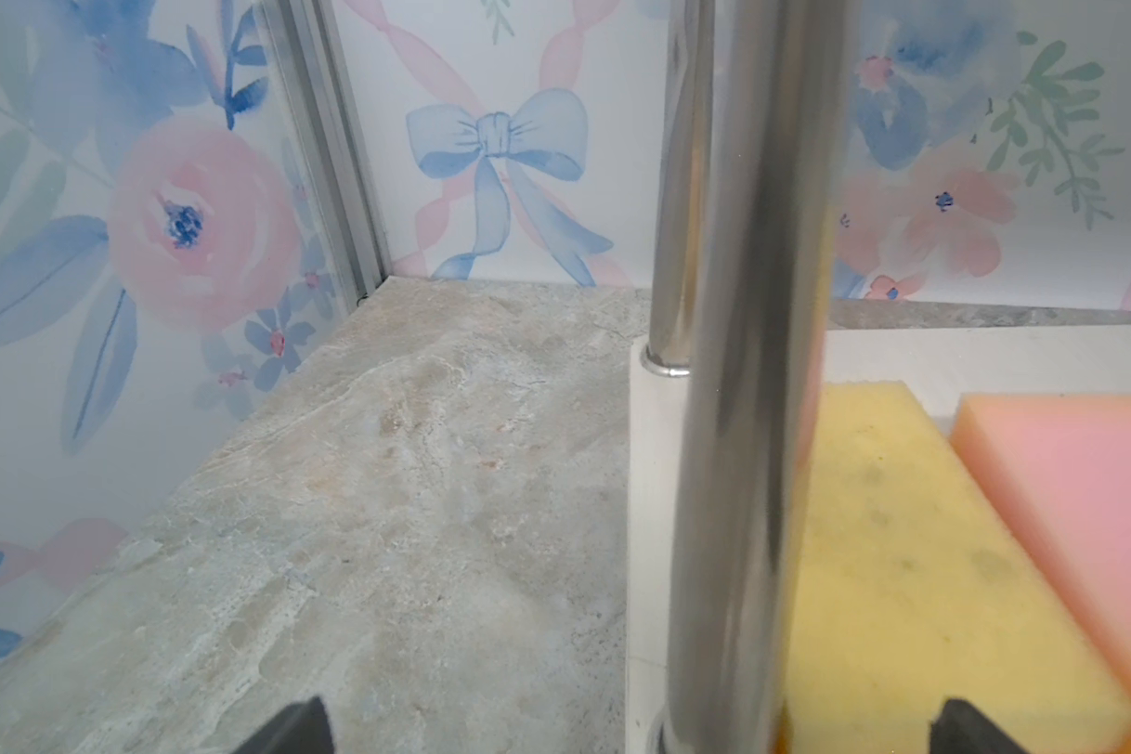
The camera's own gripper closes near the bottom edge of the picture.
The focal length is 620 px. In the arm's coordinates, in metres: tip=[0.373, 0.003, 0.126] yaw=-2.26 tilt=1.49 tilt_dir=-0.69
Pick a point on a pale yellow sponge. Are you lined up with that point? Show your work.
Pale yellow sponge: pixel (929, 615)
Going straight down, the gripper lands: below the picture
Offset right in the picture ~ 0.068 m
Offset up in the picture ~ 0.038 m
Picture right, in the arm's axes = (cos(yaw), sin(yaw)) = (cos(-2.26), sin(-2.26)) = (-0.636, -0.772)
Picture up, in the arm's axes = (-sin(yaw), cos(yaw)) = (0.772, -0.636)
Move = offset right * picture right + offset up * picture up = 0.068 * (-0.636, -0.772) + 0.038 * (0.772, -0.636) = (-0.014, -0.077) m
New position = tip + move = (0.373, 0.003) + (-0.014, -0.077) = (0.359, -0.074) m
Distance to move = sqrt((-0.014)**2 + (-0.077)**2) = 0.078 m
Lined up (within 0.02 m)? 0.078 >= 0.02, so no
